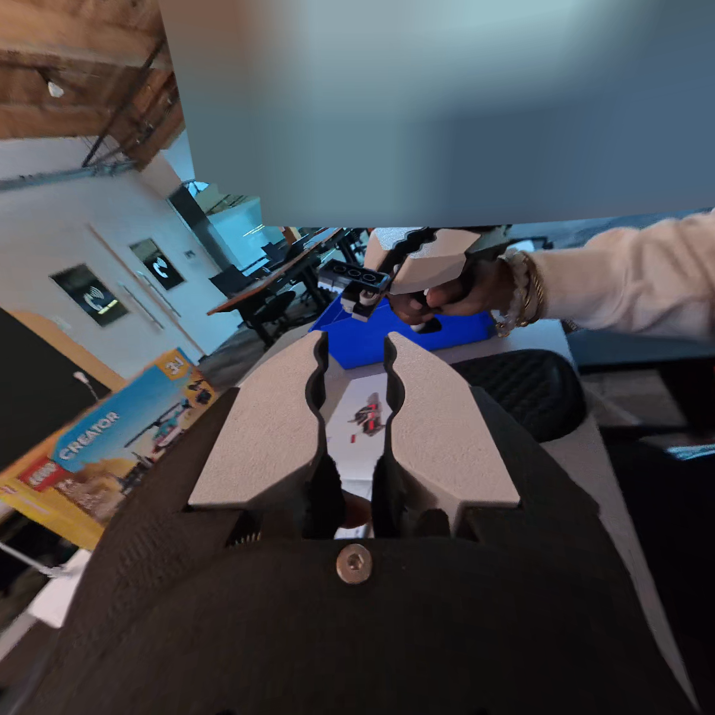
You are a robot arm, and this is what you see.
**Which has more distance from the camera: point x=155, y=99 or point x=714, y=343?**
Point x=155, y=99

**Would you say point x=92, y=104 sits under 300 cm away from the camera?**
No

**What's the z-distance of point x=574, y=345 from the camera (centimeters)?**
Around 43.8 cm

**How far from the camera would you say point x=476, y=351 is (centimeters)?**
Around 41.4 cm

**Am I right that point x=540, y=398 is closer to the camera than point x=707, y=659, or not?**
No

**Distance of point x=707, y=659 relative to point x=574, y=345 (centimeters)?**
Around 36.8 cm

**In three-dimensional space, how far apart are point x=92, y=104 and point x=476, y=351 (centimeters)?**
Around 586.4 cm

